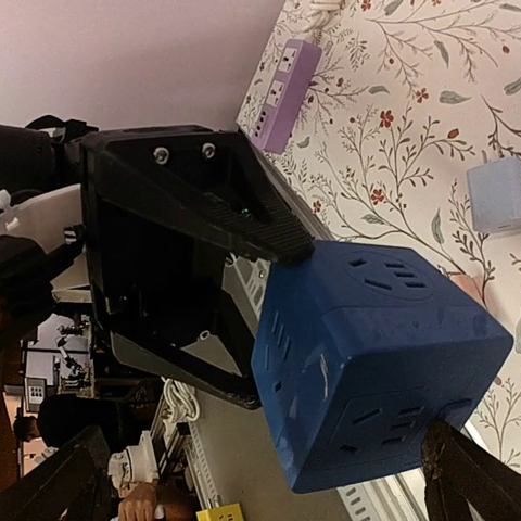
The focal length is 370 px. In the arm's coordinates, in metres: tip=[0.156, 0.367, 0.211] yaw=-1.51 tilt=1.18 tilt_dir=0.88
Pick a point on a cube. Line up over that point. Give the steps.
Cube: at (380, 359)
Going straight down, the gripper lands at: (288, 445)
Error right in the image ≈ 0.033 m
Error up in the image ≈ 0.024 m
Image right, in the arm's axes = (cos(yaw), sin(yaw)) = (cos(-1.51), sin(-1.51)) = (0.061, -0.998)
Image up, in the arm's axes = (-sin(yaw), cos(yaw)) = (0.998, 0.061)
Move = error right × image right + error up × image up = 0.033 × (0.061, -0.998) + 0.024 × (0.998, 0.061) = (0.026, -0.031) m
Goal = tip + move = (0.156, 0.367) + (0.026, -0.031) = (0.182, 0.336) m
Length of the move = √(0.026² + (-0.031)²) = 0.040 m
Lined up to begin with (within 0.02 m)? 0.040 ≥ 0.02, so no
